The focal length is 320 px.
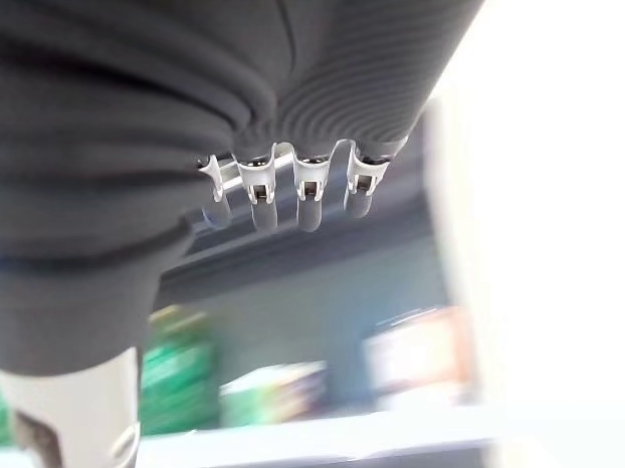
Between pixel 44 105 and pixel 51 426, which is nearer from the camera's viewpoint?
pixel 44 105

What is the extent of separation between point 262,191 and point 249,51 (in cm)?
11.0

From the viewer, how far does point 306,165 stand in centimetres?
14.3

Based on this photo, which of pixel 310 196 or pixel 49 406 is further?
pixel 310 196

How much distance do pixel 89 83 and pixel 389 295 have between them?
618 mm

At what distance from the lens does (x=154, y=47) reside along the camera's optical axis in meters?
0.042

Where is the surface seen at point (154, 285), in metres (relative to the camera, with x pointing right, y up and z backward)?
(-0.034, -0.011, -0.066)

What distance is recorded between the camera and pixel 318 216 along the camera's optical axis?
186mm

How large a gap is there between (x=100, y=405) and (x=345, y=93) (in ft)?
0.276

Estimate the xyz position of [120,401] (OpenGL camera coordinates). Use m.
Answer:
(-0.043, -0.038, -0.068)

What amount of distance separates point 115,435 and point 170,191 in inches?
2.35

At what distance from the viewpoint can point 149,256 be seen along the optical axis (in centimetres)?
6.0

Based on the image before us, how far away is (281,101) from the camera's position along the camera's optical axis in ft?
0.221

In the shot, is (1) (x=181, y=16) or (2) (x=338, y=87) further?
(2) (x=338, y=87)

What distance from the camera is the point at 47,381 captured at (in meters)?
0.057

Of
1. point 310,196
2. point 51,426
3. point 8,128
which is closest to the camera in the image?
point 8,128

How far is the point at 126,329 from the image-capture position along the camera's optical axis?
0.207 ft

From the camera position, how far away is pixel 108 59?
0.041 metres

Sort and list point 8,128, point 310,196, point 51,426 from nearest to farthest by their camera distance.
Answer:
point 8,128
point 51,426
point 310,196

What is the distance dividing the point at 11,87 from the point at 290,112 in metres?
0.049

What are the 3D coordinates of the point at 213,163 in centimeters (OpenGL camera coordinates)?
(-3.4, 2.4, -10.8)

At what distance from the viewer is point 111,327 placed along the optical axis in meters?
0.060
